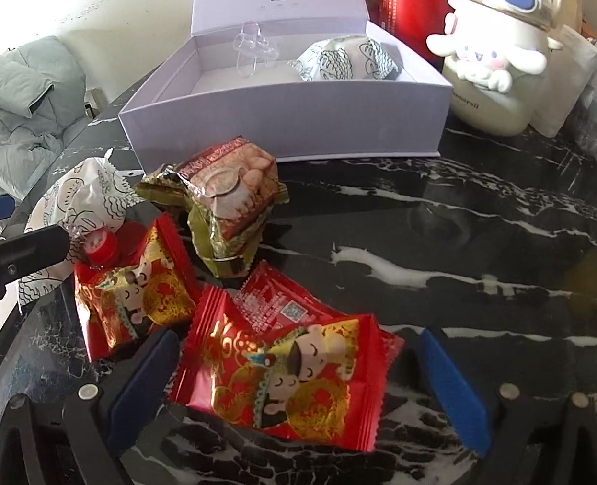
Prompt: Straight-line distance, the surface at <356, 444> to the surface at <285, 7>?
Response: A straight line from the surface at <356, 444> to the surface at <285, 7> would be 41.4 centimeters long.

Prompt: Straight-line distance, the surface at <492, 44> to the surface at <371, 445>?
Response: A straight line from the surface at <492, 44> to the surface at <371, 445> would be 25.4 centimeters long.

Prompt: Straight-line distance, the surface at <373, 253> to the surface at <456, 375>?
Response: A straight line from the surface at <373, 253> to the surface at <456, 375> would be 8.5 centimeters long.

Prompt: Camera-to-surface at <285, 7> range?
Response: Along the camera's viewing axis, the surface at <285, 7> is 27.9 centimeters out.

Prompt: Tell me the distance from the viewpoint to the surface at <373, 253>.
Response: The surface at <373, 253> sits 15.2 centimeters from the camera.

